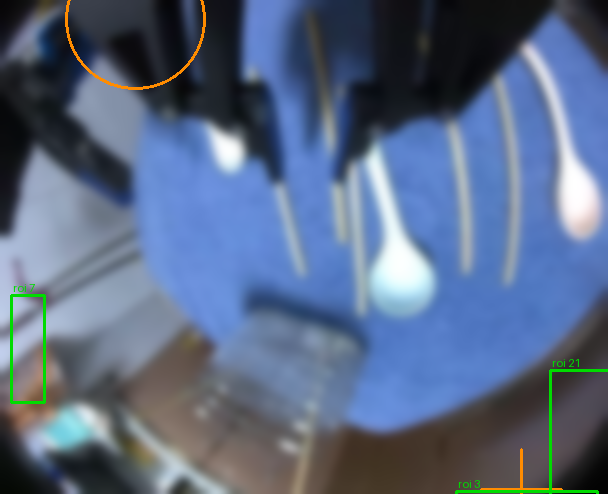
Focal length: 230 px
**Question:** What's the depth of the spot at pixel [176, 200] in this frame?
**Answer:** Maybe 261 millimeters.

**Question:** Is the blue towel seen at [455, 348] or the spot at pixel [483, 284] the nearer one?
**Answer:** Pretty sure it's the spot at pixel [483, 284].

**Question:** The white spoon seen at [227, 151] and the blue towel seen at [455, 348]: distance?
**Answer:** It's about 293 millimeters.

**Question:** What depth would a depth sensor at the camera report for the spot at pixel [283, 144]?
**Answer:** Its depth is about 177 millimeters.

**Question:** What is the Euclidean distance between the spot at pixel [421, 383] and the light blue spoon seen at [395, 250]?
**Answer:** Straight line: 194 millimeters.

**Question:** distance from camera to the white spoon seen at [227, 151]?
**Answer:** About 187 millimeters from the camera.

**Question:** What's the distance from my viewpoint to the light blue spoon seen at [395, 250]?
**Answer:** Looks like 165 millimeters.

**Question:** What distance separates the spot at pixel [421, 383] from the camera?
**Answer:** Maybe 221 millimeters.

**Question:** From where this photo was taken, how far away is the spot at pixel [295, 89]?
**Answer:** Roughly 154 millimeters from the viewpoint.

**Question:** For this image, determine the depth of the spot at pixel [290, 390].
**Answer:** I'd say 162 millimeters.

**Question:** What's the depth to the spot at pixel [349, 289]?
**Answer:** About 208 millimeters from the camera.

